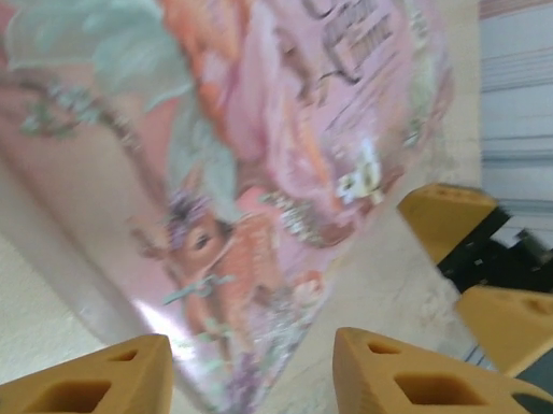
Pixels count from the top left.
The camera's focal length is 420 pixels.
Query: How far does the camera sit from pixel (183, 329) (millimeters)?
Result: 123 mm
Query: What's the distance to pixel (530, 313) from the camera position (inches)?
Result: 7.5 in
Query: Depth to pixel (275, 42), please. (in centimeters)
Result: 14.6 cm
